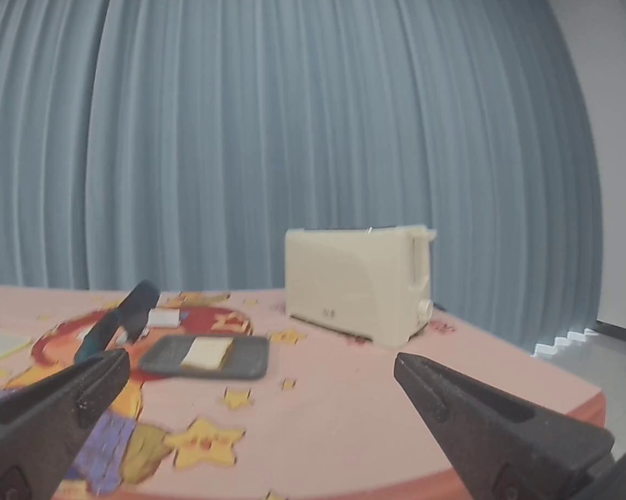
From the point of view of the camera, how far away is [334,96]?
1.20 m

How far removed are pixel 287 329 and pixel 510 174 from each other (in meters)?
1.57

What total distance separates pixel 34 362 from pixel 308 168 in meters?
1.11

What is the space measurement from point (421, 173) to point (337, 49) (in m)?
0.72

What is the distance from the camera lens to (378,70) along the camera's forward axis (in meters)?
1.23

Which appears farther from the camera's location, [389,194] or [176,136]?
[389,194]

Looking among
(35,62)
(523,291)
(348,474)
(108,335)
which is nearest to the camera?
(348,474)

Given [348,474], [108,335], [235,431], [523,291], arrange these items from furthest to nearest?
[523,291], [108,335], [235,431], [348,474]

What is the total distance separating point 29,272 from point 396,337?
1619mm

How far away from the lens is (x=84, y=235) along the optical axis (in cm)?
103.9

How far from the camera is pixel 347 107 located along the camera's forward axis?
1210 millimetres

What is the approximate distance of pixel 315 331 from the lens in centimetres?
44.7

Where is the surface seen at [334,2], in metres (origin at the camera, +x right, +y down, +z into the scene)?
(0.163, -1.253, 1.152)

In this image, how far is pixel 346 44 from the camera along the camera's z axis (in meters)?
1.18

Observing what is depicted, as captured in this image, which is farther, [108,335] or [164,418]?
[108,335]

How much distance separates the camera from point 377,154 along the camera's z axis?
1.26 m

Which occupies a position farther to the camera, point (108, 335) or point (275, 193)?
point (275, 193)

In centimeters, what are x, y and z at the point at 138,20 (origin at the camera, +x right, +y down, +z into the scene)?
(-81.7, -111.9, 94.4)

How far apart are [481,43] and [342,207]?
135.1 cm

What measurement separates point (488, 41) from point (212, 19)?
1.60 metres

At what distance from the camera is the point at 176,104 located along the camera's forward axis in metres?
1.05

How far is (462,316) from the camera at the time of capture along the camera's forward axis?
4.676ft

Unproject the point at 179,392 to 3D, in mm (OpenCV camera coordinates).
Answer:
(-134, 154, 265)
